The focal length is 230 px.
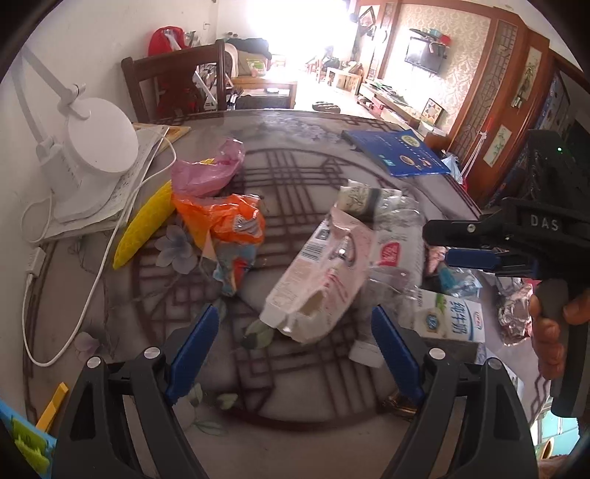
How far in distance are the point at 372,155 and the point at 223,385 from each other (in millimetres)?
463

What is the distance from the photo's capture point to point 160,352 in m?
0.066

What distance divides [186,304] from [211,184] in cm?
15.2

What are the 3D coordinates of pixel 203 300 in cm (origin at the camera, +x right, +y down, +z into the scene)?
(-9.3, 5.2, 21.1)

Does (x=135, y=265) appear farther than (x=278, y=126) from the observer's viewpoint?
No

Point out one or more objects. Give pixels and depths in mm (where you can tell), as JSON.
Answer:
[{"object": "orange snack bag", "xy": [221, 221], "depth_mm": 204}, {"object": "pink-and-white carton", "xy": [321, 280], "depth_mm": 180}, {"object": "white milk box", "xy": [446, 321], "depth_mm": 186}, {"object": "white desk lamp", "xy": [89, 155]}, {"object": "wooden chair", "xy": [173, 85], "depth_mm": 577}, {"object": "blue book", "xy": [398, 153], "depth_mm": 459}]

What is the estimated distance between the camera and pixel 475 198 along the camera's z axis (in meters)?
1.852

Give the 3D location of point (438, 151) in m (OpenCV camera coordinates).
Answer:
(1.705, -1.160, 2.127)

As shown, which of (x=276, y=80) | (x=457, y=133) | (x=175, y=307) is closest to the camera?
(x=175, y=307)

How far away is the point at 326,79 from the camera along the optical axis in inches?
142.94

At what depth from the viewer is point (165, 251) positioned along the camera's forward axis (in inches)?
9.37

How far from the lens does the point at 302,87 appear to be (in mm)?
3253

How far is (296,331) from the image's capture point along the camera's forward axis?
16.5cm

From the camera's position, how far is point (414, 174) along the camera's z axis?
0.421 m

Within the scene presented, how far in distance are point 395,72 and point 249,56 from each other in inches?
89.09

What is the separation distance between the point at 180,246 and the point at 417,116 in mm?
3053

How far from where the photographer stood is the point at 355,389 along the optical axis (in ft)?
0.582

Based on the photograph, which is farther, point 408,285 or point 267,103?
point 267,103
